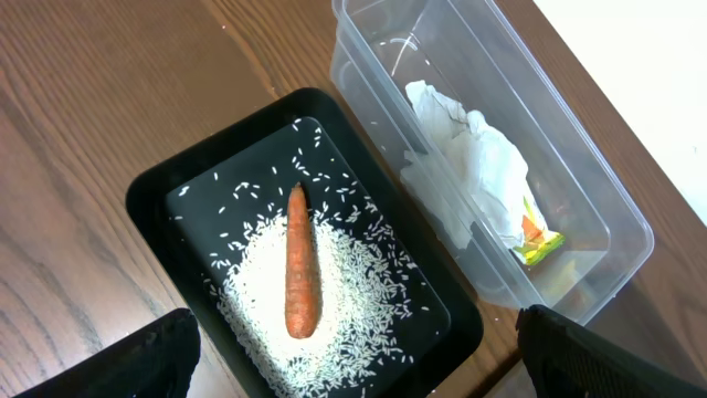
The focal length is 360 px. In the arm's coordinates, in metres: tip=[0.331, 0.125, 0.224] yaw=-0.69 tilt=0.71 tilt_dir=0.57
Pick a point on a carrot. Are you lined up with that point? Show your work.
Carrot: at (301, 275)
Where the gripper would land if it went straight down: (288, 292)
Gap right in the image ≈ 0.009 m
Gap up in the image ≈ 0.013 m
Image right, in the arm's axes = (cos(yaw), sin(yaw)) = (cos(-0.69), sin(-0.69)) = (0.771, -0.637)
Image up, in the arm's axes = (-sin(yaw), cos(yaw)) = (0.637, 0.771)
Move = gap right × image right + gap up × image up = 0.009 × (0.771, -0.637) + 0.013 × (0.637, 0.771) = (0.015, 0.004) m
New position = tip + move = (0.331, 0.125) + (0.015, 0.004) = (0.346, 0.129) m
Distance to move = √(0.015² + 0.004²) = 0.016 m
Lined up (within 0.02 m)? 0.016 < 0.02, so yes
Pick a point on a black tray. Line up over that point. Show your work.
Black tray: at (180, 221)
Where the gripper would land if it went straight down: (288, 292)
Gap right in the image ≈ -0.092 m
Gap up in the image ≈ 0.056 m
Image right, in the arm's axes = (cos(yaw), sin(yaw)) = (cos(-0.69), sin(-0.69)) = (0.771, -0.637)
Image up, in the arm's axes = (-sin(yaw), cos(yaw)) = (0.637, 0.771)
Move = gap right × image right + gap up × image up = -0.092 × (0.771, -0.637) + 0.056 × (0.637, 0.771) = (-0.035, 0.102) m
New position = tip + move = (0.331, 0.125) + (-0.035, 0.102) = (0.296, 0.227) m
Distance to move = √((-0.035)² + 0.102²) = 0.108 m
Lined up before the move (within 0.02 m)? 0.108 ≥ 0.02, so no
